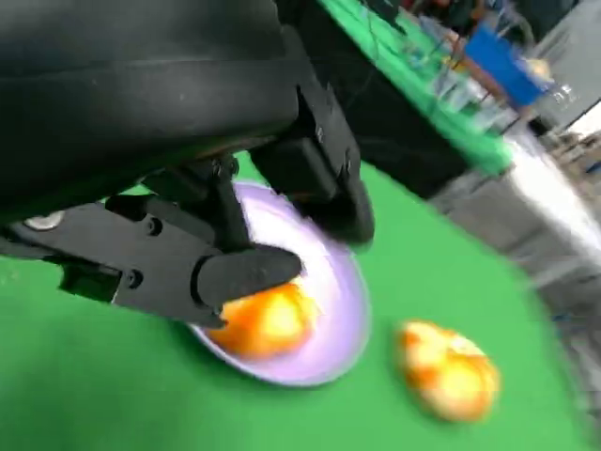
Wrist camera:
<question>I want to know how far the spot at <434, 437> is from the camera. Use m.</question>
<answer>~0.314 m</answer>
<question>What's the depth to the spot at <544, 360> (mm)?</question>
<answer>~503 mm</answer>
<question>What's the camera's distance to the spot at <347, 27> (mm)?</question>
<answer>~939 mm</answer>
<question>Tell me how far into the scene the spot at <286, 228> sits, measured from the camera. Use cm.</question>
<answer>~38.8 cm</answer>
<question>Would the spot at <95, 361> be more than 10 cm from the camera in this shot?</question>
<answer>yes</answer>
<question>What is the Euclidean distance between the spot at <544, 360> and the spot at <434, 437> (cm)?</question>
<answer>~28.9 cm</answer>
